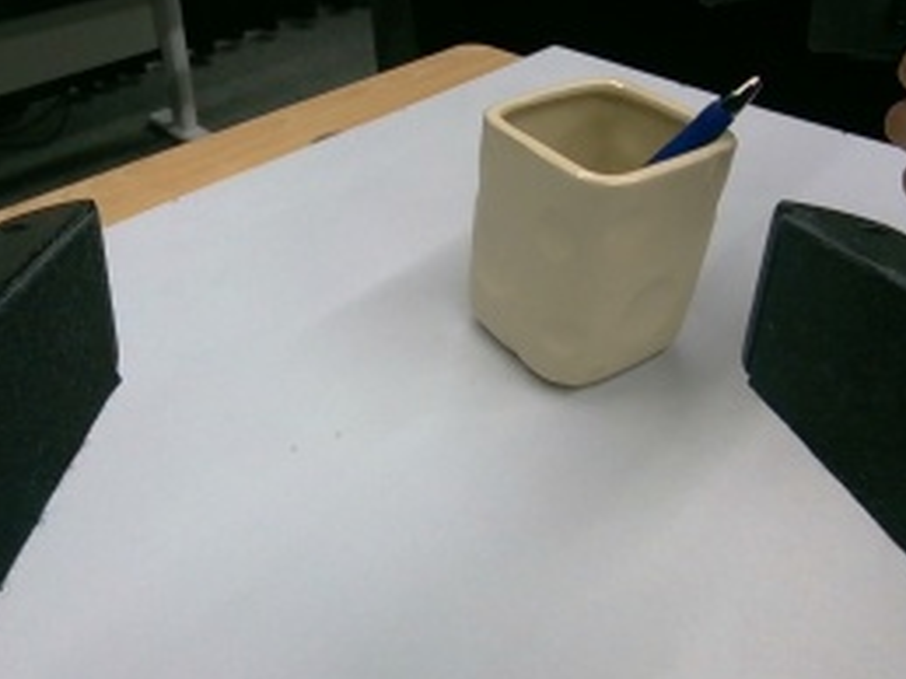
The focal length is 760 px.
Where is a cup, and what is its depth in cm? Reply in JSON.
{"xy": [589, 229], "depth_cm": 28.2}
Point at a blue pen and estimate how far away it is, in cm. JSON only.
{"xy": [704, 124], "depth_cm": 29.9}
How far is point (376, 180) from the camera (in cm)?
49.5
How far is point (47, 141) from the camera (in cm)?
201.5
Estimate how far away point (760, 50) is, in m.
0.98
